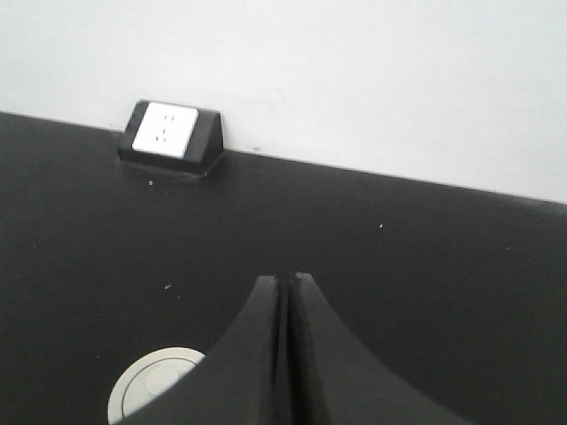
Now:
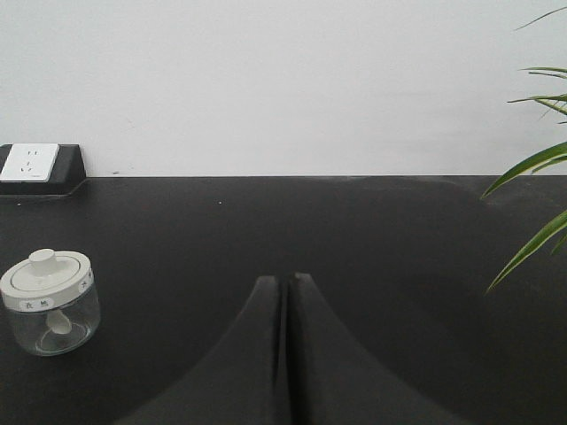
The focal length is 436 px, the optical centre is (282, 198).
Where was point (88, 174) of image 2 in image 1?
[226, 146]
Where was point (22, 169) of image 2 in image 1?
[157, 138]
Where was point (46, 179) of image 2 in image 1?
[181, 155]
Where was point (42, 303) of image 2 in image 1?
out of view
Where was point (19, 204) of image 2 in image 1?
[150, 182]
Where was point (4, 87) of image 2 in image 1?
[143, 34]
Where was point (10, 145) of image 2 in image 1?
[146, 103]
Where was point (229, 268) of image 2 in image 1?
[396, 366]
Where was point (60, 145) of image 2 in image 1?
[199, 111]
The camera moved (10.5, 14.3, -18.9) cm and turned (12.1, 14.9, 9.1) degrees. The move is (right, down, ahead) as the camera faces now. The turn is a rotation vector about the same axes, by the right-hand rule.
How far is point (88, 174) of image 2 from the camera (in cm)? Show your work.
In image 1: (226, 146)
Lens distortion: small
Corrected for the turn = (226, 146) rotated by (-12.1, -14.9, -9.1) degrees = (103, 258)
Shift in y = 258 − 174 = 84 px
Pixels from centre = 258 − 198 = 60 px
Depth = (focal length × move down − pixels from centre × move ahead) ÷ shift = (436 × 14.3 − 60 × (-18.9)) ÷ 84 = (6234.8 − (-1134)) ÷ 84 = 7368.8 ÷ 84 = 87.7 cm
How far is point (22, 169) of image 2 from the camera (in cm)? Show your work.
In image 1: (157, 138)
Lens distortion: small
Corrected for the turn = (157, 138) rotated by (-12.1, -14.9, -9.1) degrees = (20, 262)
Shift in y = 262 − 169 = 93 px
Pixels from centre = 262 − 198 = 64 px
Depth = (focal length × move down − pixels from centre × move ahead) ÷ shift = (436 × 14.3 − 64 × (-18.9)) ÷ 93 = (6234.8 − (-1209.6)) ÷ 93 = 7444.4 ÷ 93 = 80.0 cm
